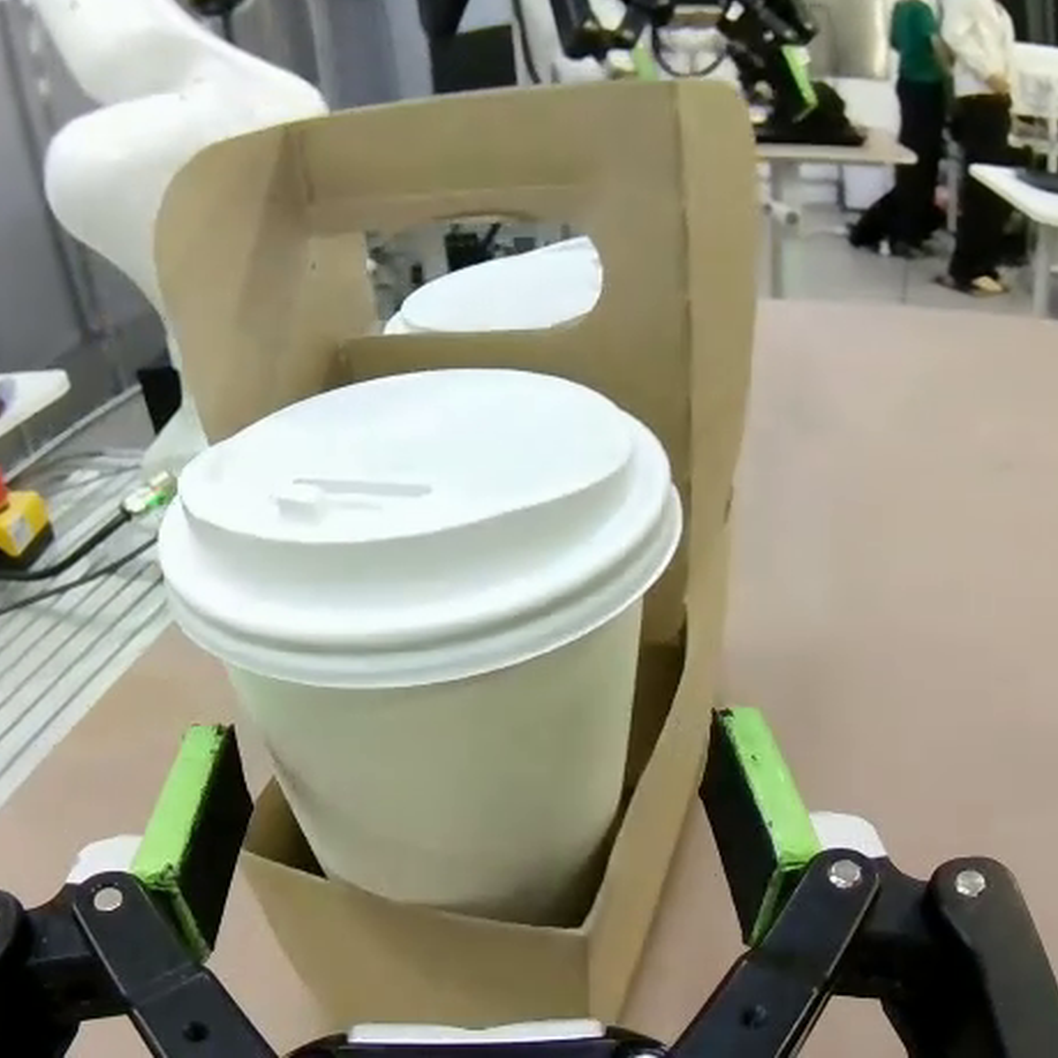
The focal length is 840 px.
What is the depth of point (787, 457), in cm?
47.1
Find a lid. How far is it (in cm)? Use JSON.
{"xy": [411, 529], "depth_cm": 10.9}
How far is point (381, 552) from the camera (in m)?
0.11
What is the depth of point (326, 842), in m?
0.15
